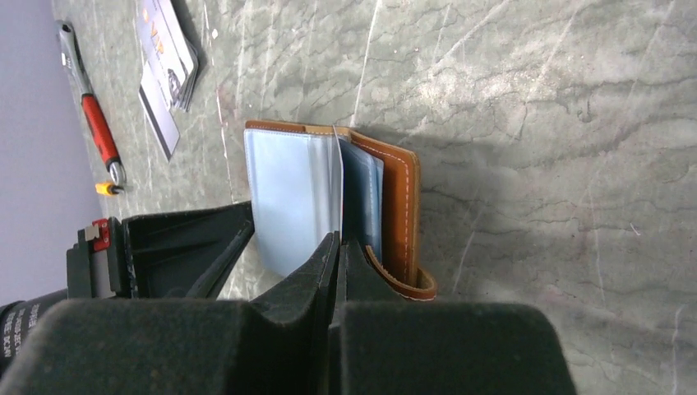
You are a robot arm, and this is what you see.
[request] How much distance separates the camera from the point at (657, 178)? No need to be exact.
[reply] Approx. 10 cm
[request] How much distance separates the camera from the point at (445, 99)? No need to be exact.
[reply] Approx. 14 cm
[request] How much distance separates the camera from the point at (180, 38)? No need to be exact.
[reply] Approx. 26 cm
[request] How much distance separates the camera from the point at (146, 137)? No need to be exact.
[reply] Approx. 39 cm
[request] How much distance separates the camera from the point at (212, 100)? No need to be exact.
[reply] Approx. 27 cm
[request] How much distance separates the camera from the point at (579, 305)? No need to be exact.
[reply] Approx. 12 cm
[request] Would you say the point at (617, 250) sits under 20 cm away from the camera?
[reply] Yes
[request] Roughly how far is the point at (180, 38) from the point at (617, 250) in the actual scene? No need to be exact.
[reply] Approx. 29 cm
